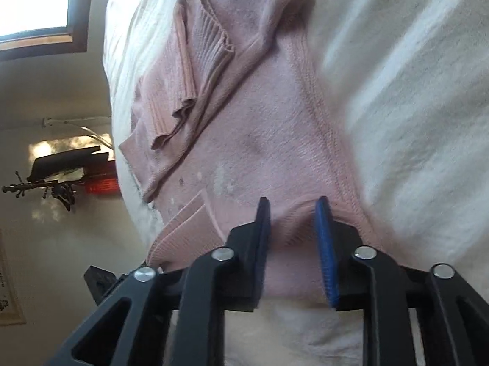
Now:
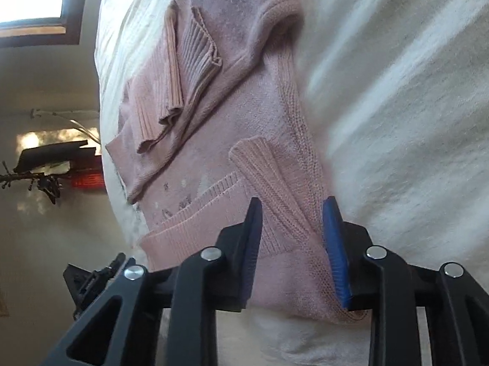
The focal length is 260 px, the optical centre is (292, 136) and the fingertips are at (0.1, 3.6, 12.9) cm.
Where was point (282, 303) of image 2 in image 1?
[305, 290]
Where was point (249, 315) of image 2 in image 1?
[269, 308]
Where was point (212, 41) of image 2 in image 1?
[224, 29]
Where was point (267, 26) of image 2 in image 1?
[278, 7]
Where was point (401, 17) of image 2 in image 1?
out of view
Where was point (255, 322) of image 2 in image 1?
[276, 314]
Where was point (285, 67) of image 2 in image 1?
[299, 45]
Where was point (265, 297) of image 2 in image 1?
[286, 285]
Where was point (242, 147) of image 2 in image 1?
[257, 131]
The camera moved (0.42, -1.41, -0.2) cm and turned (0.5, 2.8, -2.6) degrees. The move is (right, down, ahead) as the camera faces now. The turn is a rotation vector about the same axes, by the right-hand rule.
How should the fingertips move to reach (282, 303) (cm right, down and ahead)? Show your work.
In image 1: (305, 290)
Lens distortion: too large to triangulate
Depth by eye ≈ 18.8 cm
Right of the camera ≈ -0.9 cm
Down from the camera ≈ 14.2 cm
Offset = (right, down, depth) − fingertips = (-0.9, 14.2, 18.8) − (0.1, 3.6, 12.9) = (-1.0, 10.6, 5.9) cm
Between the fingers? no
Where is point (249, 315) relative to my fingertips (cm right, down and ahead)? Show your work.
In image 1: (269, 308)
Lens distortion: too large to triangulate
Depth by eye ≈ 25.8 cm
Right of the camera ≈ -5.2 cm
Down from the camera ≈ 21.8 cm
Offset = (right, down, depth) − fingertips = (-5.2, 21.8, 25.8) − (0.1, 3.6, 12.9) = (-5.3, 18.2, 12.9) cm
Between the fingers? no
